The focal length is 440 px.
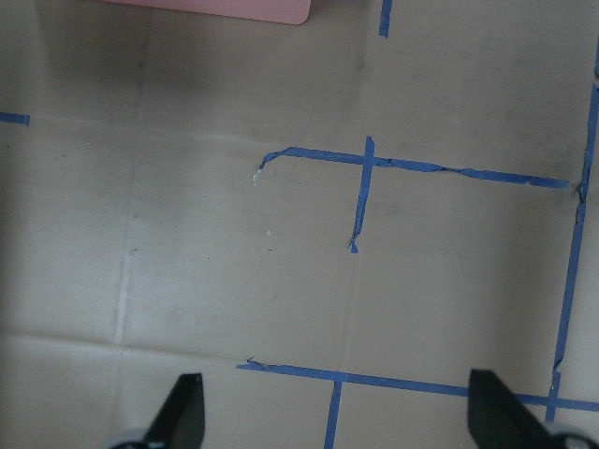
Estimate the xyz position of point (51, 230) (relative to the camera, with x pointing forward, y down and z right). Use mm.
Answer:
(479, 7, -275)

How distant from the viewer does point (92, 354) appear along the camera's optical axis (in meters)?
0.484

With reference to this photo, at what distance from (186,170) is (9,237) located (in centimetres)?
21.0

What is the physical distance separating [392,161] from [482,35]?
0.544 feet

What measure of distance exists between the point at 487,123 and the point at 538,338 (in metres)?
0.244

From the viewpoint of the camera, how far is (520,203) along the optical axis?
47.6cm

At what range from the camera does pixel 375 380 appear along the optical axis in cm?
48.4

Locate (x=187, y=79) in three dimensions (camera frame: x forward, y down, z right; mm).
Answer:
(472, -157, -123)

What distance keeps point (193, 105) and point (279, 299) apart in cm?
23.3

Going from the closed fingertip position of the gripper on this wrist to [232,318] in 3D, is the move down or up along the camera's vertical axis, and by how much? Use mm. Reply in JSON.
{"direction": "down", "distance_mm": 46}

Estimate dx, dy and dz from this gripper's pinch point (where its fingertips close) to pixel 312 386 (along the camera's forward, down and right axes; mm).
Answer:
(325, 123, 0)

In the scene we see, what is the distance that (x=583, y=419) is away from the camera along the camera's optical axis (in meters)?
0.484

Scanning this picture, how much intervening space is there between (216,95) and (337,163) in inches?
5.90

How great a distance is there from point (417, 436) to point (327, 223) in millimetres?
260

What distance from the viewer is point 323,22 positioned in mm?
468

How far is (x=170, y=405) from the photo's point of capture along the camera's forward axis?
0.402ft

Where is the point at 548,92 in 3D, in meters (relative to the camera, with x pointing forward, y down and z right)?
(0.470, -0.144, 0.268)

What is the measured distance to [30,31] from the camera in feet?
1.544

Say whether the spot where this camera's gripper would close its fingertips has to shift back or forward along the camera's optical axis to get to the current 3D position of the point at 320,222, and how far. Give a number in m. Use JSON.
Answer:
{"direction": "forward", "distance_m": 0.317}

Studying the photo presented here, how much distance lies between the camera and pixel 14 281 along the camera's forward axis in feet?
1.580

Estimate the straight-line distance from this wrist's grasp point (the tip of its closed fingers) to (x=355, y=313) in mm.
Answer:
327

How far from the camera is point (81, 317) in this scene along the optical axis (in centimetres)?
48.3
